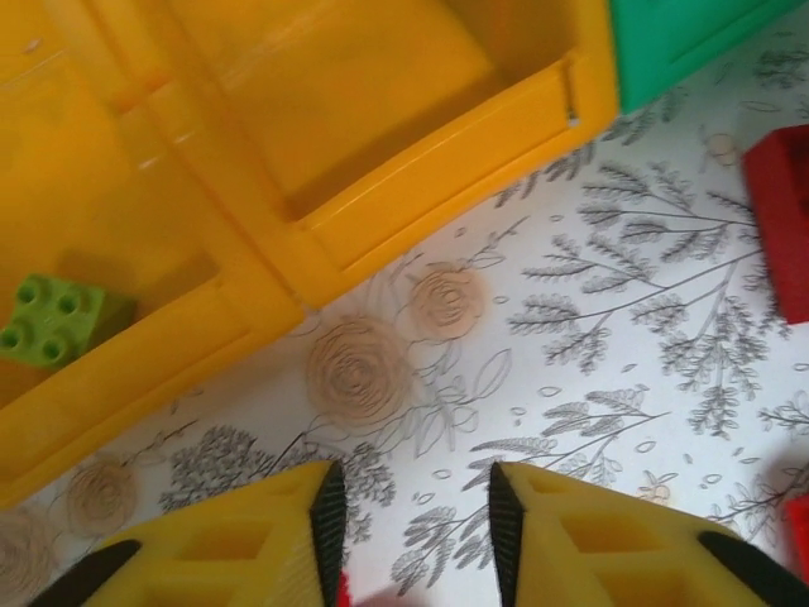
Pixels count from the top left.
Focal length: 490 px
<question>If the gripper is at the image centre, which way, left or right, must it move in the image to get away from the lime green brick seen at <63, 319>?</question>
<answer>right</answer>
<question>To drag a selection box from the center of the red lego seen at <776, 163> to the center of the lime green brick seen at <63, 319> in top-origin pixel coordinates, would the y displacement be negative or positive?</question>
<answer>positive</answer>
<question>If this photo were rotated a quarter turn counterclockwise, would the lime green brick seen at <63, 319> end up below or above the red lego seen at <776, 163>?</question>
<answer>below</answer>
